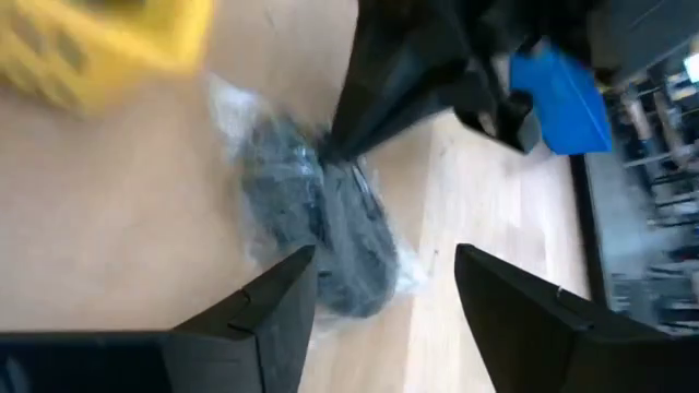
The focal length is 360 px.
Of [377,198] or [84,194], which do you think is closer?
[84,194]

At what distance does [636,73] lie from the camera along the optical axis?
0.451 feet

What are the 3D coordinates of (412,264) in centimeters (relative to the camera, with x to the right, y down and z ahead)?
(3.4, 3.7, 19.7)

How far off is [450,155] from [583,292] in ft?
0.905

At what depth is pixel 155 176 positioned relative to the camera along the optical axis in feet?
0.379

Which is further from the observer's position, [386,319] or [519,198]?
[519,198]

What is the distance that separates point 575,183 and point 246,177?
487 millimetres

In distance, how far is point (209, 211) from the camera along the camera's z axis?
0.125 m

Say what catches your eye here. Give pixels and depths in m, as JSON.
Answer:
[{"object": "packet", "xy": [317, 224], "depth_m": 0.152}]

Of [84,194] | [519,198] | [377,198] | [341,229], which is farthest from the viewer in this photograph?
[519,198]

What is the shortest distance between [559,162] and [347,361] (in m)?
0.440

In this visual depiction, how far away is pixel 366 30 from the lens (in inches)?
5.89

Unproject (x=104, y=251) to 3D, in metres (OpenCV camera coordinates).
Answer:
(-0.072, 0.015, 0.101)

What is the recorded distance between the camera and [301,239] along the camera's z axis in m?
0.147

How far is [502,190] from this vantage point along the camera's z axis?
1.024ft

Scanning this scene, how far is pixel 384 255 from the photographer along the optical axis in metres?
0.168

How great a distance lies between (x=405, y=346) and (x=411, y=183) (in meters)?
0.093

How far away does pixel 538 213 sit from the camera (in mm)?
362
